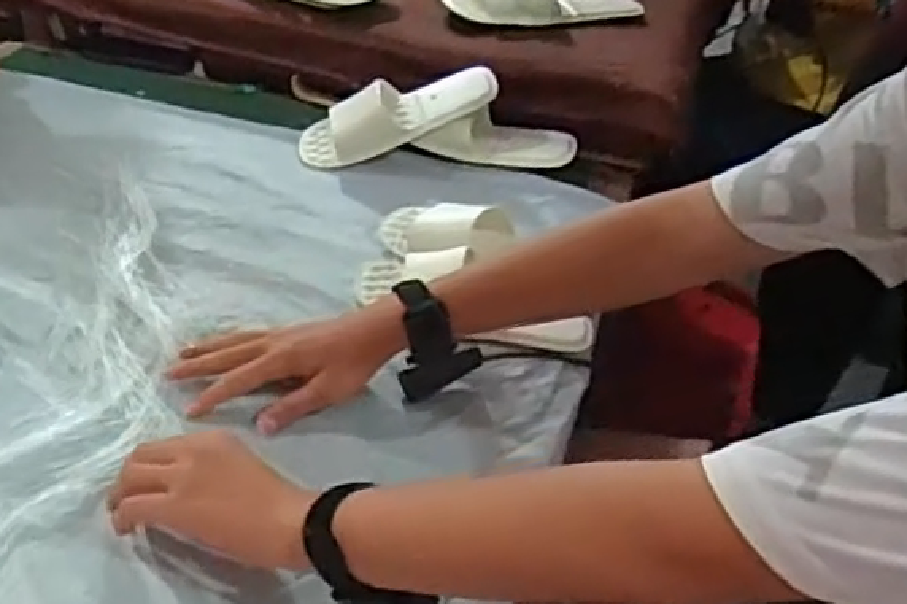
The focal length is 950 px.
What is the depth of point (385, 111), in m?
1.056
